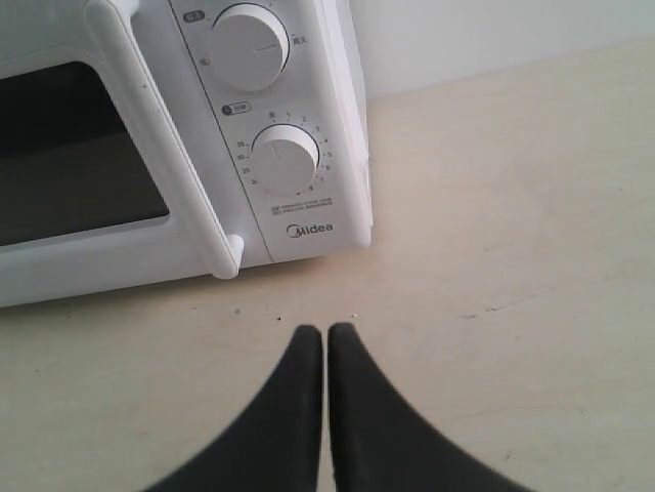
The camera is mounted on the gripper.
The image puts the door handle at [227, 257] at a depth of 36cm.
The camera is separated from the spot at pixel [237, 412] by 32cm.
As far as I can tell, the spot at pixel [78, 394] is 36cm from the camera.
